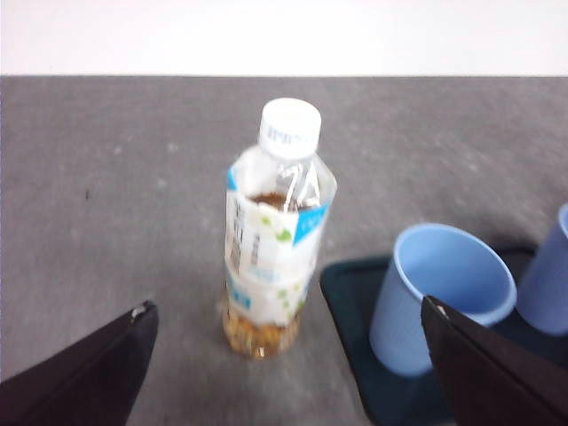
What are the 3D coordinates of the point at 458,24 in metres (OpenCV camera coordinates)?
(0.284, -0.322, 0.687)

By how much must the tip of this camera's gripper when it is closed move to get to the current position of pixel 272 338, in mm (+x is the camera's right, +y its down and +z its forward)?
(-14, 64, 180)

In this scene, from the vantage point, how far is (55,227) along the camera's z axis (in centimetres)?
39.0

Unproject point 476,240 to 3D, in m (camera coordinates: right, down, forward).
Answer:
(0.136, 0.020, 0.296)

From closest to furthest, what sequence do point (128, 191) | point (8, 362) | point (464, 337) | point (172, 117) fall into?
point (464, 337) → point (8, 362) → point (128, 191) → point (172, 117)

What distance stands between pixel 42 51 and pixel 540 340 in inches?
27.26

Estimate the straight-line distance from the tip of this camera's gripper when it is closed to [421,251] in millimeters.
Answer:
212

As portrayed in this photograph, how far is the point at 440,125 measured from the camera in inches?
24.88

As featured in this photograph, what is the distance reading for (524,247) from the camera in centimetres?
45.7

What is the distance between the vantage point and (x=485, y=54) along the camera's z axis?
74.3 cm

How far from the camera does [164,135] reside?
0.516 meters

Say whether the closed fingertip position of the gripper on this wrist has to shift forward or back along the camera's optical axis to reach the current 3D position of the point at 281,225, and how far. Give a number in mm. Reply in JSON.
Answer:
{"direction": "forward", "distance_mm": 87}

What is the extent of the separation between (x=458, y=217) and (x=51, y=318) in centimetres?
42.9

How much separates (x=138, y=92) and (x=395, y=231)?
40.8cm

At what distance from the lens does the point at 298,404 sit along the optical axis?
302 millimetres

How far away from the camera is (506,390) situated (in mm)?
81

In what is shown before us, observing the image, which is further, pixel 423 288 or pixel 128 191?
pixel 128 191

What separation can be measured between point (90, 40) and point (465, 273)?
1.855 feet

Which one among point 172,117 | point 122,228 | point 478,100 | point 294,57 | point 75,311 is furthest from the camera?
point 478,100

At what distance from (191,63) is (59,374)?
61.1cm

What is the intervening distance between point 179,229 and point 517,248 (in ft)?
1.214

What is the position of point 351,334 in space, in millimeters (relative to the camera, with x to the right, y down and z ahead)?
(52, 103, 346)

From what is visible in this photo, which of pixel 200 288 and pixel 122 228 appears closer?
pixel 200 288

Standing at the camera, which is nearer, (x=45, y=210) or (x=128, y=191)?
(x=45, y=210)

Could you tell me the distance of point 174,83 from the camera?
0.611 m

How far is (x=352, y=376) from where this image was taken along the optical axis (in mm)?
323

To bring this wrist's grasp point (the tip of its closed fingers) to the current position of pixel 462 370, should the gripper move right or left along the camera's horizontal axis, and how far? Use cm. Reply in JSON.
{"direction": "right", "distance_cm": 4.0}
